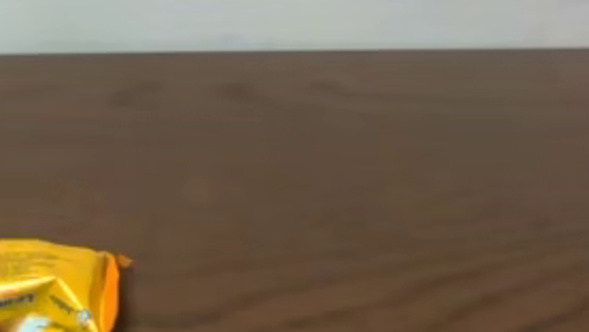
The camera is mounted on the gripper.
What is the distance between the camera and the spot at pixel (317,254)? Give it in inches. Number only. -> 15.1
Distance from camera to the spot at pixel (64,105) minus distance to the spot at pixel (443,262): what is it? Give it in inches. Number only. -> 4.2
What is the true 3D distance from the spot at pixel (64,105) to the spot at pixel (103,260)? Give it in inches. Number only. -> 8.4
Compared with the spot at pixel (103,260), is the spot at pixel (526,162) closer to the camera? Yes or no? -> no
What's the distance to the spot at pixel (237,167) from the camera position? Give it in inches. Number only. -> 17.7
